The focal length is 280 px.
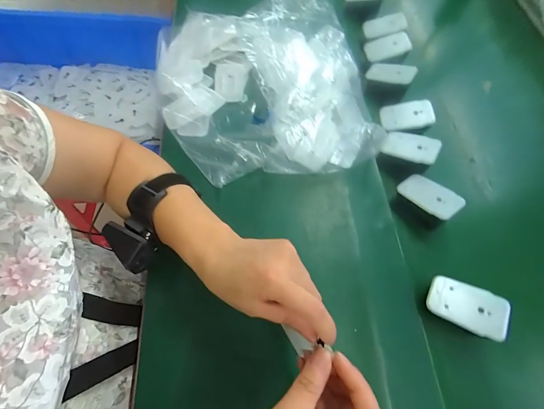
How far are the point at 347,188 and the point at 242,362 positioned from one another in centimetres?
23.8

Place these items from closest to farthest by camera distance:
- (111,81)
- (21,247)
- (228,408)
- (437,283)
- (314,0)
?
(21,247), (228,408), (437,283), (314,0), (111,81)

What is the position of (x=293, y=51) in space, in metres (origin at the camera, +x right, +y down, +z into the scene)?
(0.033, -0.228, 0.423)

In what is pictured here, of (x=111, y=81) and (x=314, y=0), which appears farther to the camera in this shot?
(x=111, y=81)

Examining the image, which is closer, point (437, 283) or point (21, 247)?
point (21, 247)

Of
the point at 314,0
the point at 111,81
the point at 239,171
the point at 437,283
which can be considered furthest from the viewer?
the point at 111,81

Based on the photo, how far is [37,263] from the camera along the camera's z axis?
204mm

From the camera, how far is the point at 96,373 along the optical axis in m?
0.28

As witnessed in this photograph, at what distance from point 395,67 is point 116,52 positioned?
2.193 feet

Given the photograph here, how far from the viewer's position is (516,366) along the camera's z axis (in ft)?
2.00

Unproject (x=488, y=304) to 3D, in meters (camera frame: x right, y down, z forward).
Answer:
(0.214, 0.099, 0.279)

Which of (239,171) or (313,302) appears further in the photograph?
(239,171)

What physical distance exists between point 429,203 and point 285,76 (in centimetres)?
26.2

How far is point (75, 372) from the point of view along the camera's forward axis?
265 millimetres

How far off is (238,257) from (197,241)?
0.05 meters

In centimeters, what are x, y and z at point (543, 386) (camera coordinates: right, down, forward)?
(54.7, 36.6, 56.9)

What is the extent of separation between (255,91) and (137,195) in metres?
0.24

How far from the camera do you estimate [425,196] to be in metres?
0.34

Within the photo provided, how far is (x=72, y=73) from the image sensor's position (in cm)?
68.3

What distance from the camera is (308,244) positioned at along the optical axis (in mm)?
336

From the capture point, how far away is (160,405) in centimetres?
26.3

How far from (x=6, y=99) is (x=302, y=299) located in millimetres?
265

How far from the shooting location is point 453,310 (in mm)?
286
